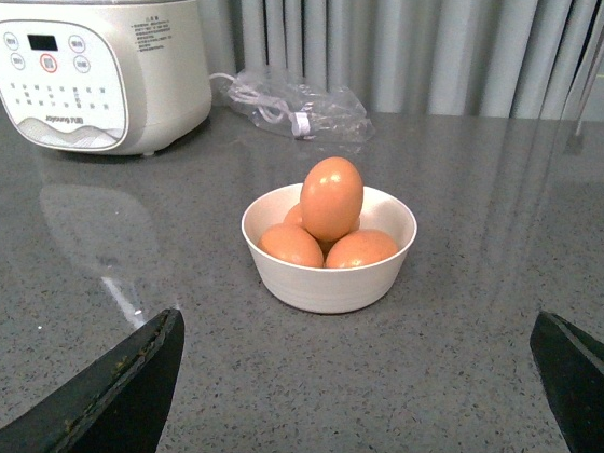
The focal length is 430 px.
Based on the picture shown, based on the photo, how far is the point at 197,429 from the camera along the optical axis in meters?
0.210

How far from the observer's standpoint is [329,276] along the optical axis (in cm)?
24.6

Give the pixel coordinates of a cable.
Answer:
[301, 125]

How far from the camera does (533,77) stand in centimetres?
62.8

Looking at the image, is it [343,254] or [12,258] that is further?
[12,258]

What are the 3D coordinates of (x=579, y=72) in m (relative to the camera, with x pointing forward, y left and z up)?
(0.616, -0.410, 0.227)

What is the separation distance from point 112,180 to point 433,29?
505mm

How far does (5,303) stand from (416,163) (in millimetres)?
414

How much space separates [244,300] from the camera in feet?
0.957

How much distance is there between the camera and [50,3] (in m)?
0.414

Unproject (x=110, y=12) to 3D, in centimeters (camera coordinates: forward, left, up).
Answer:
(41.5, 18.4, 20.6)

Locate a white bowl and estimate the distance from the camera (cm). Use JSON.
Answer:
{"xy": [328, 278], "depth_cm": 24.8}

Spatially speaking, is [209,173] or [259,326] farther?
[209,173]

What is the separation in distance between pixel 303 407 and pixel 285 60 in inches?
22.45

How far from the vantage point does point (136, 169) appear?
0.483m

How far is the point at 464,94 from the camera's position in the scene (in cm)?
66.5

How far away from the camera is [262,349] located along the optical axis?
0.831 ft

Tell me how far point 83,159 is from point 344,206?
37.6cm
